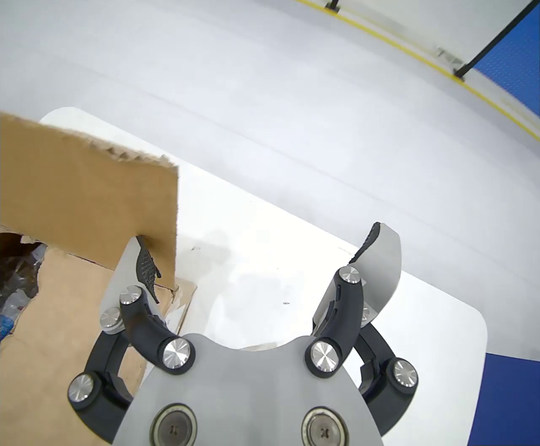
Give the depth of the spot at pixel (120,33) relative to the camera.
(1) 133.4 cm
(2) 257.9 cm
(1)
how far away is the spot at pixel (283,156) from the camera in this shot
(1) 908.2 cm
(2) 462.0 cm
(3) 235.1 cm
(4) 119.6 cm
(4)
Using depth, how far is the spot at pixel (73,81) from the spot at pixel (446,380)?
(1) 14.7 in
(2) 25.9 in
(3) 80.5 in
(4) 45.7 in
(3)
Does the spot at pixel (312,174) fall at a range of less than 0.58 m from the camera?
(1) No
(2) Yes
(1)
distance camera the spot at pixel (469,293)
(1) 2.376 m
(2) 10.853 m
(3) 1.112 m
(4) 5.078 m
(3)
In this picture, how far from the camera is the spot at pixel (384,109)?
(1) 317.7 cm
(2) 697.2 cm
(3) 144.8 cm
(3)
